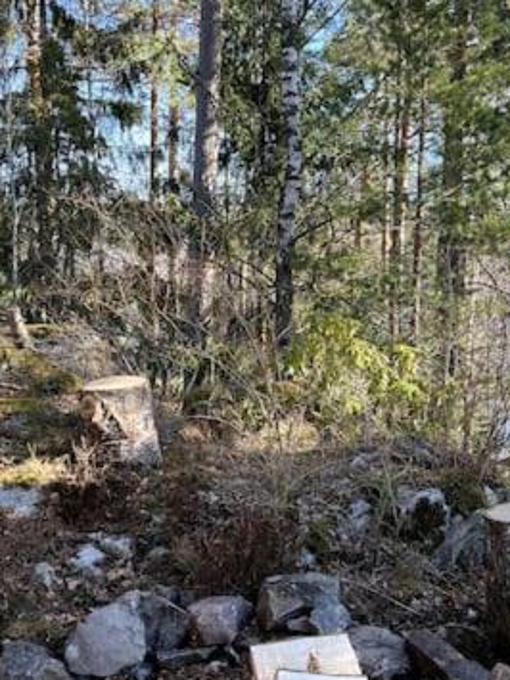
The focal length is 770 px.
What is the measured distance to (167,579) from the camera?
124 inches

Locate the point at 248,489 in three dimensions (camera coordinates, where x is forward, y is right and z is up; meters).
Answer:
(3.80, -0.03, -0.75)

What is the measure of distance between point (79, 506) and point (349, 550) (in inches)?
51.5

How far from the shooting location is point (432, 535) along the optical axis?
3524 millimetres

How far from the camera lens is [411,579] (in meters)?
3.16

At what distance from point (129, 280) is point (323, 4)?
3395 mm

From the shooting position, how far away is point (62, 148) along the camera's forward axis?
10.7 m

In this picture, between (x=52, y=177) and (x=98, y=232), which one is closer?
(x=98, y=232)

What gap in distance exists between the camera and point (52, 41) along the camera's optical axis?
10.7 metres

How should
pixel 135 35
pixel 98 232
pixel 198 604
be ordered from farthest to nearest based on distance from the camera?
pixel 135 35
pixel 98 232
pixel 198 604

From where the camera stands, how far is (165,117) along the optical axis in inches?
484

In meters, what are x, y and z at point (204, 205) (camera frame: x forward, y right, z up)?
(6.42, -0.42, 1.08)

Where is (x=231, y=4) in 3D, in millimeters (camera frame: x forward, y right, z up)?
(8640, -256, 3588)

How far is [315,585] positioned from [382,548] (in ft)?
2.02

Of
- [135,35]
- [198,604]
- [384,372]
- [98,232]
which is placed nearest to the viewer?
[198,604]

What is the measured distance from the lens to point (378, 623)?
289cm

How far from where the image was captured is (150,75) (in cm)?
1058

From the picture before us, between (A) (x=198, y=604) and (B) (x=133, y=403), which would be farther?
(B) (x=133, y=403)

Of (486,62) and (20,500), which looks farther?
(486,62)

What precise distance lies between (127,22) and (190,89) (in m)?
3.10

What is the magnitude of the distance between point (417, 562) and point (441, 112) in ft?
14.3

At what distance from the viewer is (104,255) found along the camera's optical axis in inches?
252

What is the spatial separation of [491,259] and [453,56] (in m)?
2.73
